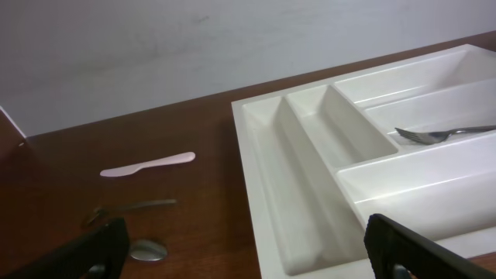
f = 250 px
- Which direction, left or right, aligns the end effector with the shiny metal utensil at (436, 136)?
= right
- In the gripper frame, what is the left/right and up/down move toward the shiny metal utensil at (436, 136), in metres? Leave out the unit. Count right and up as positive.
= [0.255, -0.073]
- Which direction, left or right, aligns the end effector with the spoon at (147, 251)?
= left
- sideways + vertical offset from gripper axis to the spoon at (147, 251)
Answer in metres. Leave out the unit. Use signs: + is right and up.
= [-0.113, -0.163]
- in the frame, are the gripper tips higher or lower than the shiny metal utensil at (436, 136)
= lower
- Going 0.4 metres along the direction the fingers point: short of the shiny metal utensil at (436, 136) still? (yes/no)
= no
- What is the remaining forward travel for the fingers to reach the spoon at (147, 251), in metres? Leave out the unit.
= 0.125
